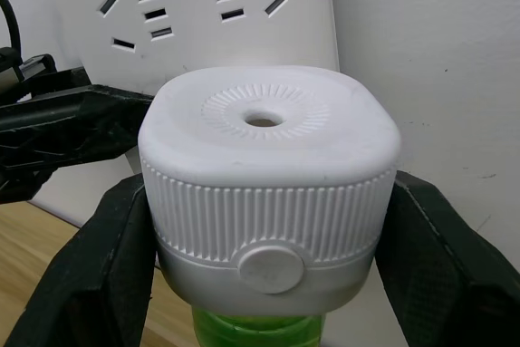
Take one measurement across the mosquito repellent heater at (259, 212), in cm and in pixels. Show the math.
Real size ≈ 5.0 cm
Opposite edges: (150, 212), (386, 212)
Size in pixels = 386 - 150 = 236 px
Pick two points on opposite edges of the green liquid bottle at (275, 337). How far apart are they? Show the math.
Real size ≈ 3.5 cm
Opposite edges: (195, 332), (319, 340)
Size in pixels = sqrt((319 - 195)^2 + (340 - 332)^2) = 124 px
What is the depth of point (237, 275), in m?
0.07
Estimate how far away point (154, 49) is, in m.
0.12
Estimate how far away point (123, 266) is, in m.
0.07
